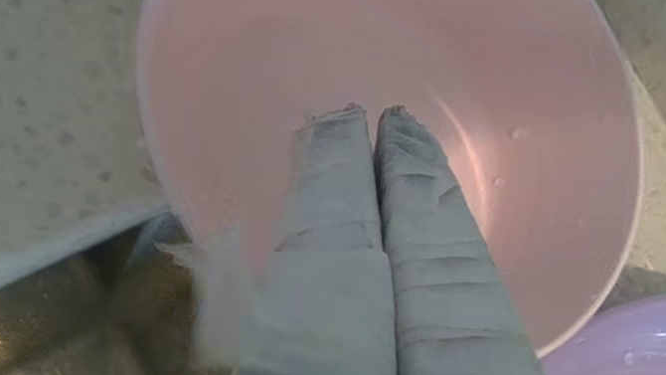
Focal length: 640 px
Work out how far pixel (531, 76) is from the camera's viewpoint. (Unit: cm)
About 19.0 cm
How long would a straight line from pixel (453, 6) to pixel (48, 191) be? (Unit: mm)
About 126 mm
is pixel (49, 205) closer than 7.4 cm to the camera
No
